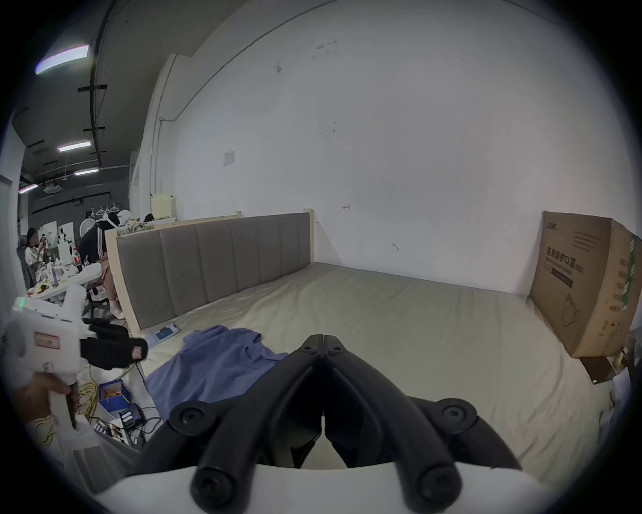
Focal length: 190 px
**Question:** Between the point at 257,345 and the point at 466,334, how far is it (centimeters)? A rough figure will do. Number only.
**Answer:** 67

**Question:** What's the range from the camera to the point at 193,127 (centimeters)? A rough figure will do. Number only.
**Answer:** 223

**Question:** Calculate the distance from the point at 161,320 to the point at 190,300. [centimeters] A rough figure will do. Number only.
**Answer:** 16

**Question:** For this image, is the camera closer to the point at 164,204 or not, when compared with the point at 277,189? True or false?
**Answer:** false

